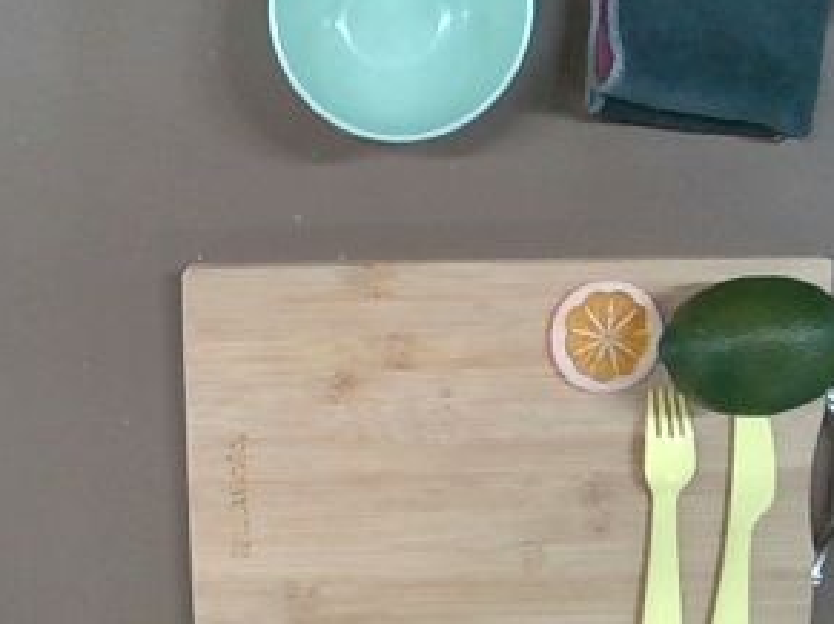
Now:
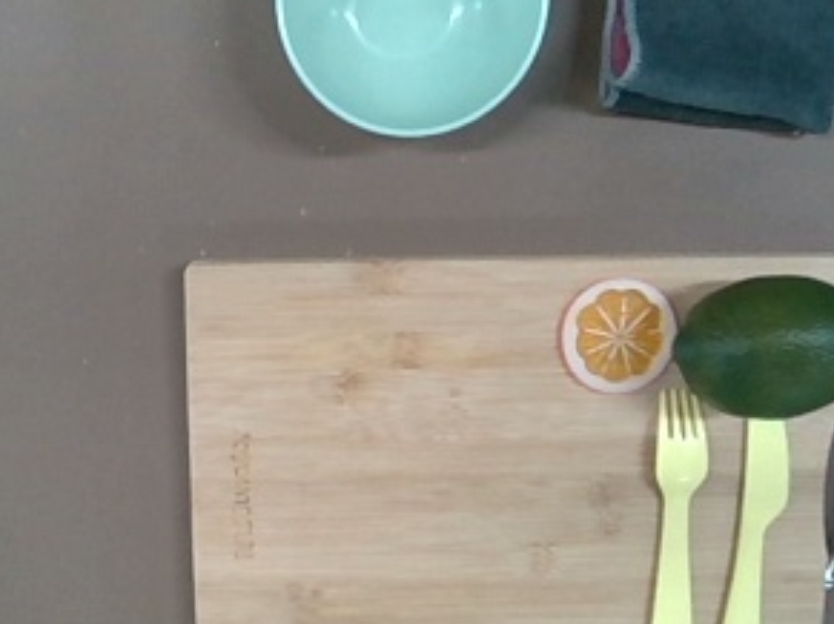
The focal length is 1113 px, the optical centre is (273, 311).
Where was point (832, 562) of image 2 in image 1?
[819, 559]
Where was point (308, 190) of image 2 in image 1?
[302, 196]
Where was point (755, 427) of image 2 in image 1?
[741, 425]
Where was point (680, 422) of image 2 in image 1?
[668, 420]
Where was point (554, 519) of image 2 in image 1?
[545, 517]
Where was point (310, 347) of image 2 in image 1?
[305, 349]
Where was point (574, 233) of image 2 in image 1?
[562, 236]
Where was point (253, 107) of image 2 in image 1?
[248, 115]
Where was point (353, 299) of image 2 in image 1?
[347, 301]
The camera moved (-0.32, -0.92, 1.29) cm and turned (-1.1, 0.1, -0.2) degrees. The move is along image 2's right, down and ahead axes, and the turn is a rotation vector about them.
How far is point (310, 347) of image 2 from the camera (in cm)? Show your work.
Match in image 1: (305, 349)
Lens distortion: small
With the camera's turn undone = (305, 349) rotated by (1.1, -0.1, 0.2) degrees = (303, 328)
Shift in y = 328 − 347 = -19 px
Pixels from centre = 328 − 311 = 17 px
Depth = (focal length × move down − pixels from centre × move ahead) ÷ shift = (1113 × (-0.92) − 17 × 1.29) ÷ (-19) = (-1023.96 − 21.93) ÷ (-19) = -1045.89 ÷ (-19) = 55.0 cm
